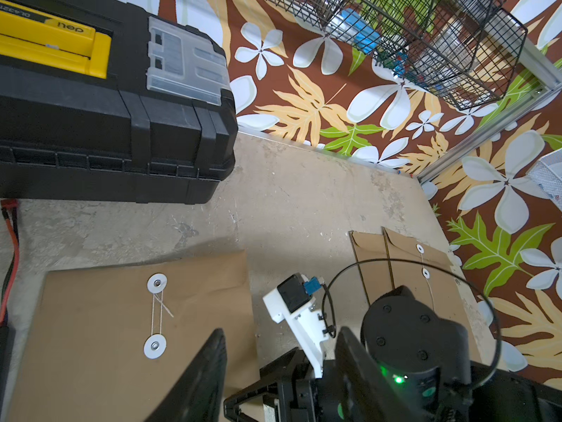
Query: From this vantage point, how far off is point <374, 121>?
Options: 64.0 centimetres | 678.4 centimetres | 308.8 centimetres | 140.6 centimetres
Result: 64.0 centimetres
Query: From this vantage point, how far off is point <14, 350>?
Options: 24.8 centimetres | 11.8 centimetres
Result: 24.8 centimetres
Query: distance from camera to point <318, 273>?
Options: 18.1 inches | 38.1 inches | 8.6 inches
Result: 18.1 inches
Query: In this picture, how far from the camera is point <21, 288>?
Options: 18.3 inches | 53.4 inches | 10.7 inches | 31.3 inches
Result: 10.7 inches
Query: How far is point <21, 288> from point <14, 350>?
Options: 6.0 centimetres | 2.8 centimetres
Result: 6.0 centimetres
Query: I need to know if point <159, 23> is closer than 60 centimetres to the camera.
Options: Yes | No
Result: Yes
